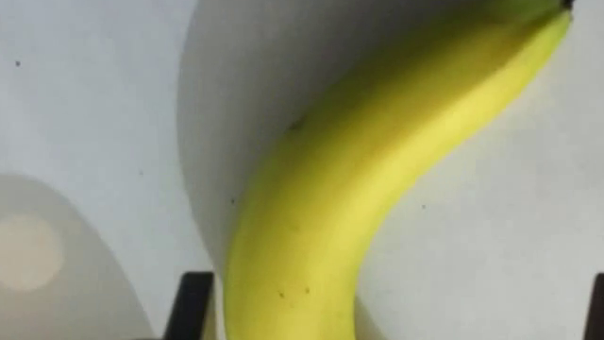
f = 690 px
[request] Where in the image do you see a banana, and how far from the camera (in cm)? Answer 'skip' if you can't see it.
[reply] <311, 241>, 20.3 cm
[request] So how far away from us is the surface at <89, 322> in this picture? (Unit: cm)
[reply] 25.5 cm.
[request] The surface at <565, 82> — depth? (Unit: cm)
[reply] 21.8 cm.
